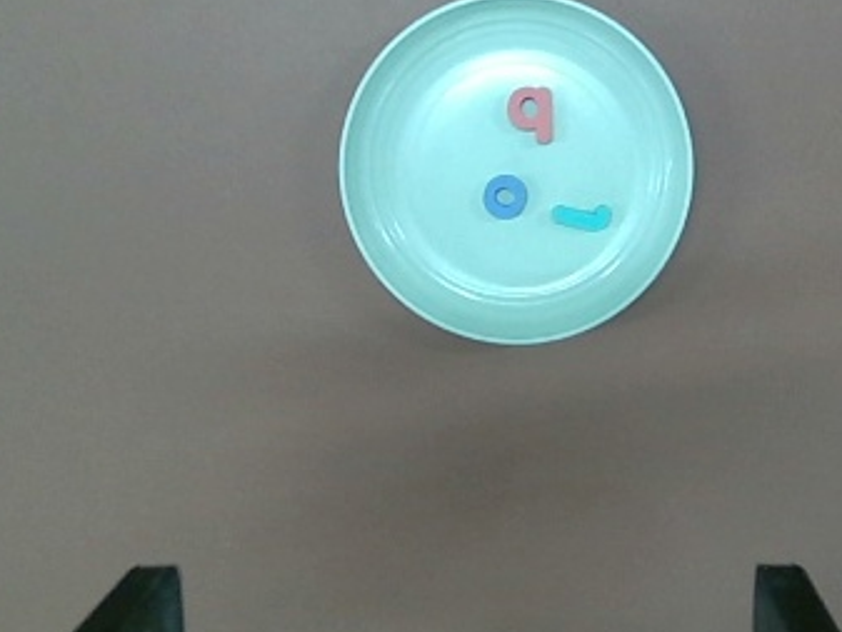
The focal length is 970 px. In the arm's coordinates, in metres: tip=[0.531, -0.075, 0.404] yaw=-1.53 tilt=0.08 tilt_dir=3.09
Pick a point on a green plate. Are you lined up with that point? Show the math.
Green plate: pixel (515, 141)
Where the gripper would land: (520, 211)
Offset right in the picture ≈ -0.001 m
Offset up in the picture ≈ 0.040 m
Picture right, in the arm's axes = (cos(yaw), sin(yaw)) = (cos(-1.53), sin(-1.53)) = (0.041, -0.999)
Picture up, in the arm's axes = (-sin(yaw), cos(yaw)) = (0.999, 0.041)
Move = offset right × picture right + offset up × picture up = -0.001 × (0.041, -0.999) + 0.040 × (0.999, 0.041) = (0.040, 0.003) m
Target = tip + move = (0.531, -0.075) + (0.040, 0.003) = (0.571, -0.072) m
Length of the move = √(0.040² + 0.003²) = 0.040 m
Lined up (within 0.02 m)? 0.040 ≥ 0.02, so no
